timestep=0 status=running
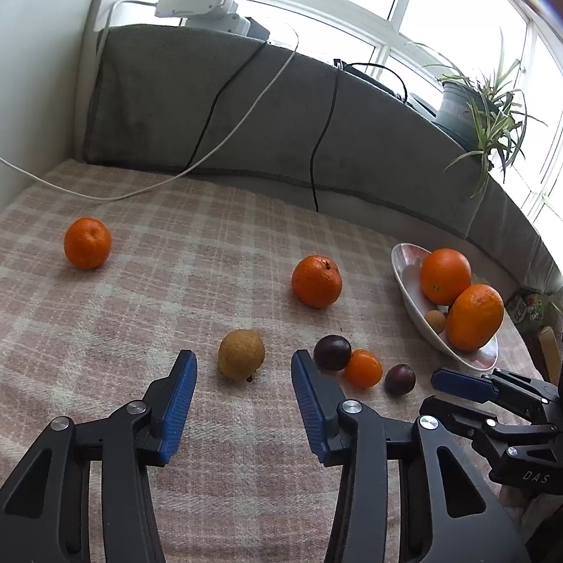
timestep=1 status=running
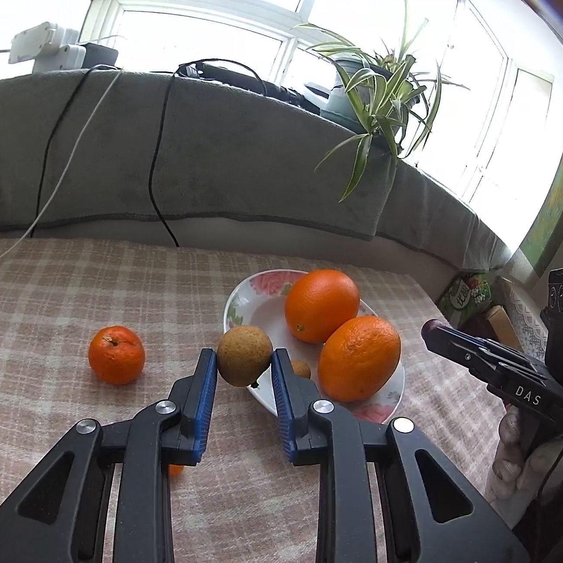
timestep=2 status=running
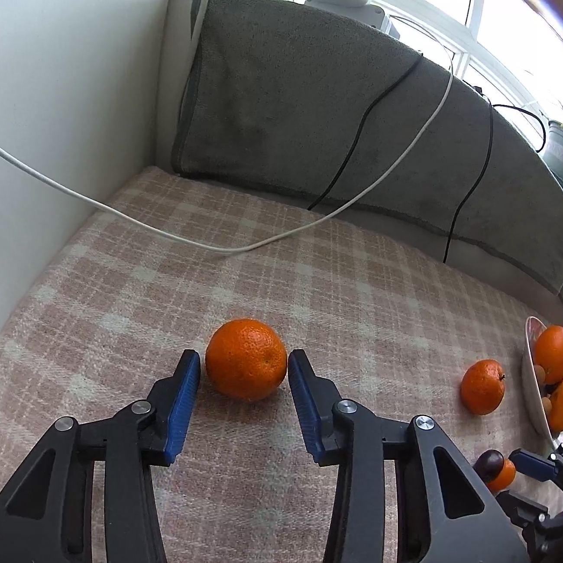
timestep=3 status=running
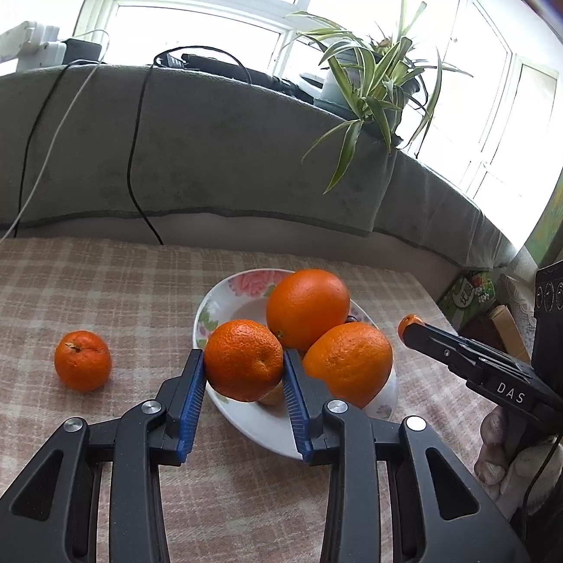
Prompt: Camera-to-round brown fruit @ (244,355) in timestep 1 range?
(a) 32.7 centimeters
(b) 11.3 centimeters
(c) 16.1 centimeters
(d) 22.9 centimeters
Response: b

